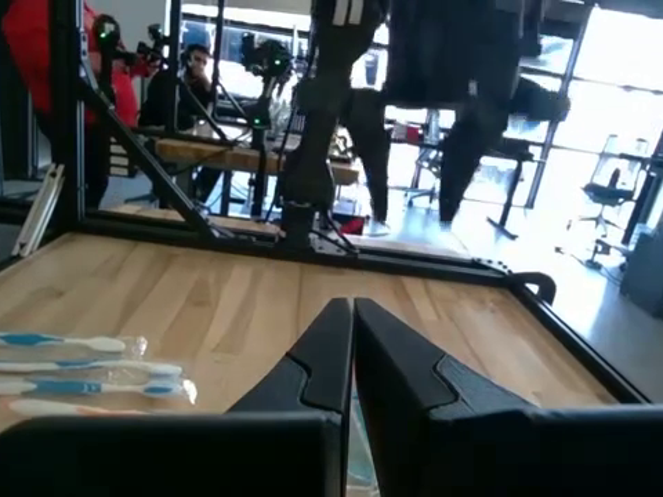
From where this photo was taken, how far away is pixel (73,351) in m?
Around 0.415 m.
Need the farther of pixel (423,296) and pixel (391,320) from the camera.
The more distant is pixel (423,296).
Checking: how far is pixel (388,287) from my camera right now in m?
Approximately 0.683 m.
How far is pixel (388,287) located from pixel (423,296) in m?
Best guess: 0.052 m.
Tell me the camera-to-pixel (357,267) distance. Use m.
Estimated at 0.736 m.
